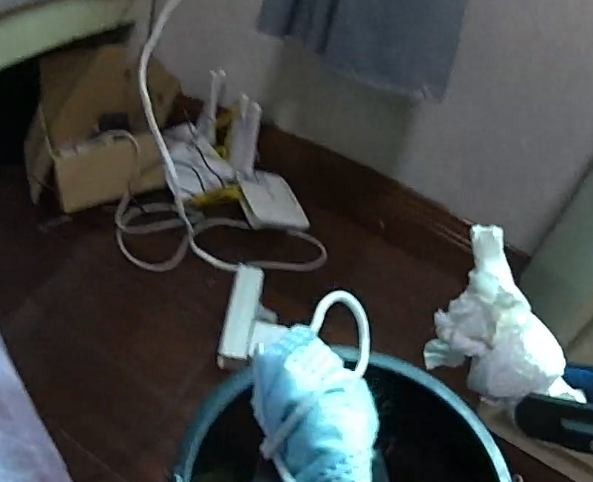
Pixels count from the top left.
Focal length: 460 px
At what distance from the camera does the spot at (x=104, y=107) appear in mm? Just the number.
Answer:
895
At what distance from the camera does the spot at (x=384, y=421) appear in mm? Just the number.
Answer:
362
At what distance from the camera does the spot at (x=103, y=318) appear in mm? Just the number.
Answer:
599
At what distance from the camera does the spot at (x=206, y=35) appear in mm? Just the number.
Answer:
887
